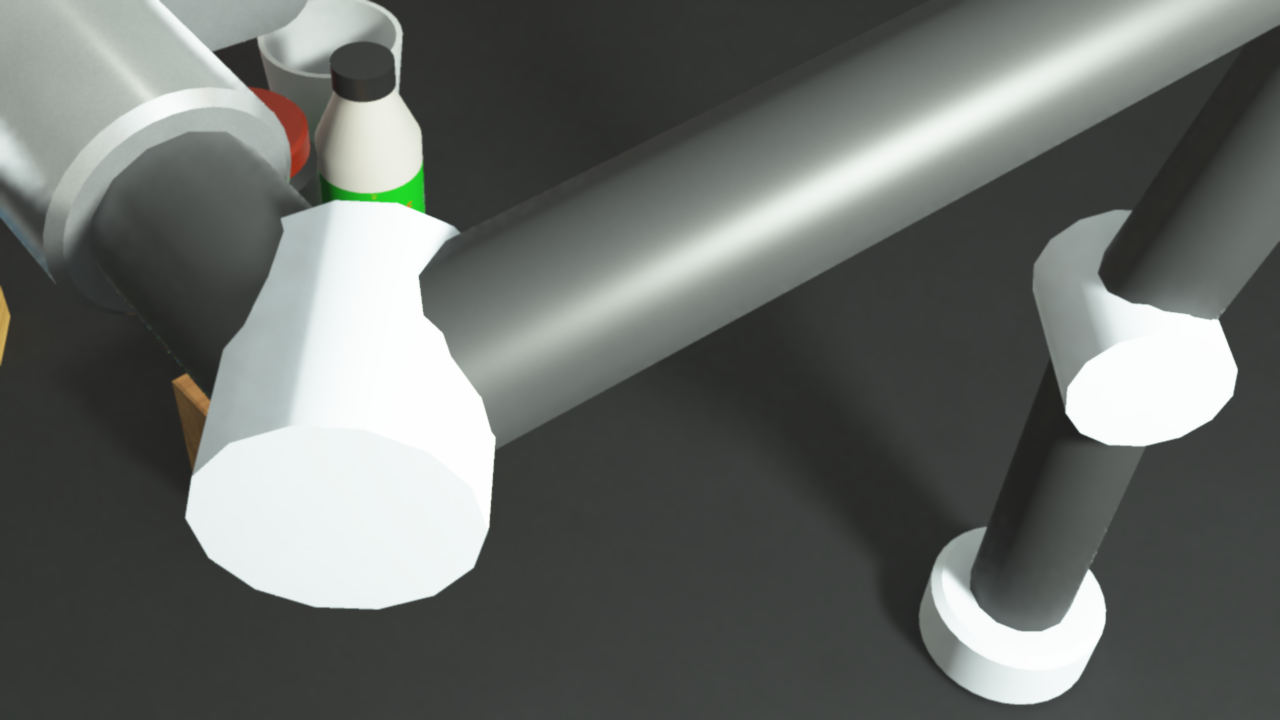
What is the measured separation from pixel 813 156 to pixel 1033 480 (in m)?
0.305

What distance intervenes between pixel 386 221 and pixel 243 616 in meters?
0.401

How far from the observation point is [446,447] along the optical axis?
0.941ft

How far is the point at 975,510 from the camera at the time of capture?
0.739m

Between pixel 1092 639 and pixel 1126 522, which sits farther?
pixel 1126 522

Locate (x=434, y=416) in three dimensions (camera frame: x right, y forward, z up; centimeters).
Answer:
(-3.8, 28.8, -1.1)

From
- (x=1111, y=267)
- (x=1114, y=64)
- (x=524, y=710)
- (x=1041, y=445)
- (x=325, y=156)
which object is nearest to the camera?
(x=1114, y=64)

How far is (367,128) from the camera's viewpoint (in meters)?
0.721

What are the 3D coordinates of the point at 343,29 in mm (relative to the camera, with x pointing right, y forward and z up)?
(-158, 819, 176)

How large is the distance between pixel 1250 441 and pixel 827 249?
0.529 meters

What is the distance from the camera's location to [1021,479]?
60.1cm

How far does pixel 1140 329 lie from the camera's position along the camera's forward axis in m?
0.511

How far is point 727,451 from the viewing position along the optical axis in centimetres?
75.5

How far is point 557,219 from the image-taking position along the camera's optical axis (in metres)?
0.315

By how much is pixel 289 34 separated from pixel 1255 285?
550 mm

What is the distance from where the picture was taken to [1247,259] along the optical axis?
1.635ft

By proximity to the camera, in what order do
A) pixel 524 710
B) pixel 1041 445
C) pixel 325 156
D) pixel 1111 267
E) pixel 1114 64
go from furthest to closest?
1. pixel 325 156
2. pixel 524 710
3. pixel 1041 445
4. pixel 1111 267
5. pixel 1114 64

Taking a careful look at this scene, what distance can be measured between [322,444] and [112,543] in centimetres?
45.6

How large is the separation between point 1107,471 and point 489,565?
0.278m

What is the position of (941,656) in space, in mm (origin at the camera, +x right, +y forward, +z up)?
(131, 667, -129)

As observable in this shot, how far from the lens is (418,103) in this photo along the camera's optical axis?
0.931 m

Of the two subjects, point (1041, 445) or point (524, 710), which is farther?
point (524, 710)
